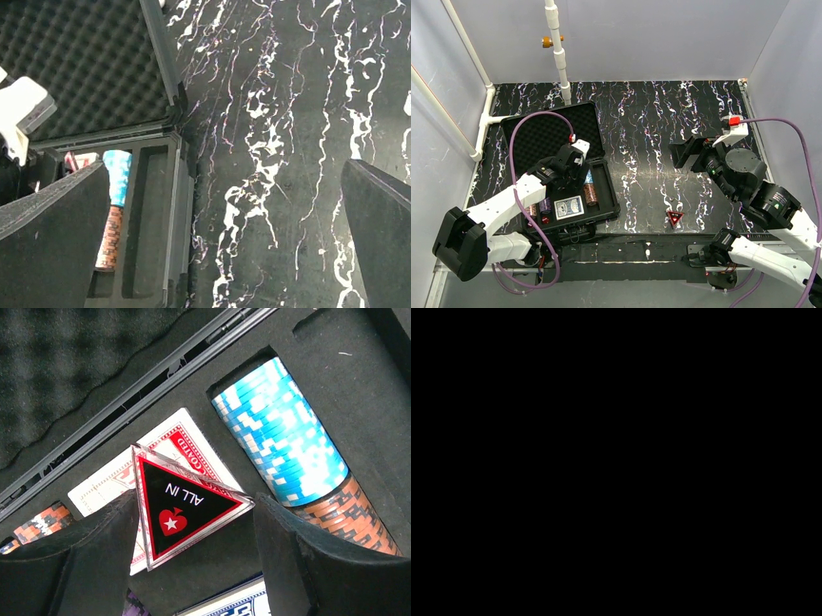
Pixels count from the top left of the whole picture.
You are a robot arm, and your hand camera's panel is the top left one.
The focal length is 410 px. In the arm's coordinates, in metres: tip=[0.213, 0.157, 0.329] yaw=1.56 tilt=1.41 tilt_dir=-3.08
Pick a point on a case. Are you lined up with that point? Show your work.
Case: at (142, 44)
Spot straight below the gripper: (353, 281)
Error right in the image ≈ -0.195 m
Error up in the image ≈ 0.270 m
Image right, in the arm's axes = (cos(yaw), sin(yaw)) = (cos(1.56), sin(1.56)) = (0.011, 1.000)
Image up, in the arm's axes = (-sin(yaw), cos(yaw)) = (-1.000, 0.011)
Move = error right * image right + error up * image up = -0.195 * (0.011, 1.000) + 0.270 * (-1.000, 0.011) = (-0.272, -0.192) m
New position = tip + move = (0.213, 0.157) + (-0.272, -0.192) = (-0.059, -0.035) m
Distance to move = sqrt((-0.272)^2 + (-0.192)^2) = 0.333 m
Lined up (within 0.02 m)? 0.333 >= 0.02, so no
